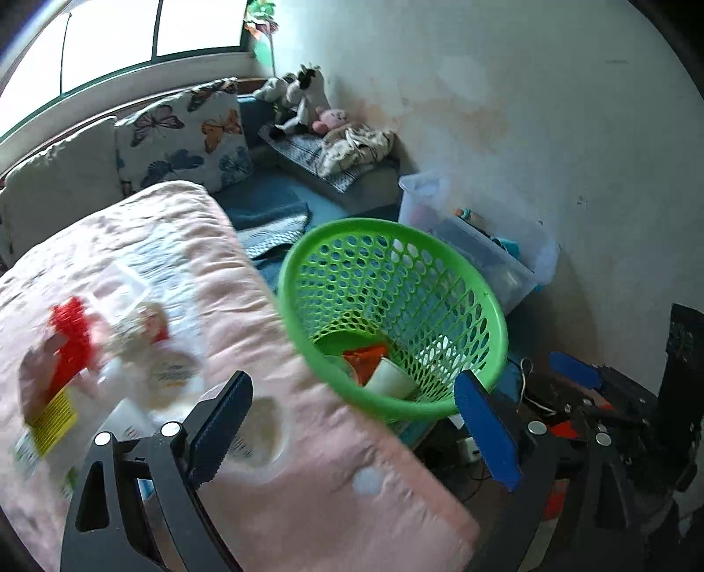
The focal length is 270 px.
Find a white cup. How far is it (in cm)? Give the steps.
Position in the image: (391, 379)
Endpoints: (373, 372), (410, 396)
Size in the image = √((410 − 373)² + (396 − 372)²) = 44 px
Physical size ≈ 7.0 cm
Depth = focal length × physical size / size in the image = 270 × 7.0 / 44 = 43.0 cm
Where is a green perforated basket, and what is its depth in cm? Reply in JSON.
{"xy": [493, 308], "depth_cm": 31.3}
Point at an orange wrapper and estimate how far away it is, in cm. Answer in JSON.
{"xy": [365, 357], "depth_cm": 47.5}
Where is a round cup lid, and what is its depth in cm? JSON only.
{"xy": [171, 374], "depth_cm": 16.4}
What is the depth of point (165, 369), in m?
0.163
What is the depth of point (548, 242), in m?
0.636
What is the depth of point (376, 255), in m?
0.391
